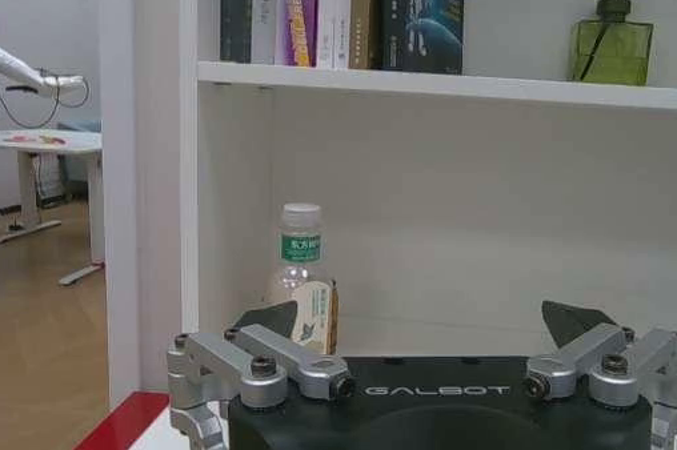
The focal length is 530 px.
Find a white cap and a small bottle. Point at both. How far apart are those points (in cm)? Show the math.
White cap: at (309, 220), depth ≈ 52.4 cm
Small bottle: at (619, 60), depth ≈ 63.0 cm
Offset in the image plane ≈ 40.0 cm
Depth offset = 63.0 - 52.4 = 10.6 cm
Straight-line distance = sqrt(offset in the image plane^2 + depth offset^2) = sqrt(40.0^2 + 10.6^2) = 41.4 cm
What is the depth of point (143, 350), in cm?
79.9
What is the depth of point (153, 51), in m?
0.724
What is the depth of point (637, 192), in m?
0.692
